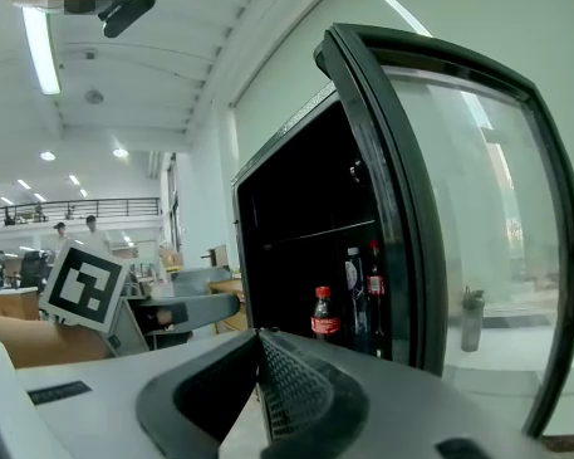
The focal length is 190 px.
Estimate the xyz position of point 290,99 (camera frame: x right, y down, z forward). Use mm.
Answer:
(51, -984, 1292)

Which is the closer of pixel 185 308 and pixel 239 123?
pixel 185 308

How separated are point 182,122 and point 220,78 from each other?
112.3 centimetres

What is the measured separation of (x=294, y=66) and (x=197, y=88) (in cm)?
143.8

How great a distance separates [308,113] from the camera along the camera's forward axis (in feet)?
0.807

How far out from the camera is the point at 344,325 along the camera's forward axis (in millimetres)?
542

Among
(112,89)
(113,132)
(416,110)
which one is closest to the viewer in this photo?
(416,110)

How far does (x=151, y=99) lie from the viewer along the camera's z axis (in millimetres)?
1770

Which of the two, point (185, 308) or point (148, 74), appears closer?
point (185, 308)

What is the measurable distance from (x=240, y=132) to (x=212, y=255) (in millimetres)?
1350

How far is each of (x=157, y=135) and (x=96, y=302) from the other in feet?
10.692

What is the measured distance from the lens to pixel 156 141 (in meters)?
2.349

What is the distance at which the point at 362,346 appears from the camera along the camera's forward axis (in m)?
0.474

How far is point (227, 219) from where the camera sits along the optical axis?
1734mm

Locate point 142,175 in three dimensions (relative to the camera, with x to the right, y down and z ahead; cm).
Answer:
(-379.8, -149.1, 408.0)

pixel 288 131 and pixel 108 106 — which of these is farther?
pixel 108 106

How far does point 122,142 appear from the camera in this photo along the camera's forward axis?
2.016 meters

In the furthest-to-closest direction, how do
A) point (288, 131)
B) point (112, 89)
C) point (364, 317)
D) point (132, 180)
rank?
1. point (132, 180)
2. point (112, 89)
3. point (364, 317)
4. point (288, 131)

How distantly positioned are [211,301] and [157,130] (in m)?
3.289

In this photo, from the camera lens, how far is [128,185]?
151.88 inches

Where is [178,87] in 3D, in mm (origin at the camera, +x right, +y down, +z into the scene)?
(-1259, -1765, 1771)

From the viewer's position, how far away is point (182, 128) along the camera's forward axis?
2530 millimetres

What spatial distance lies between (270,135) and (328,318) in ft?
4.961
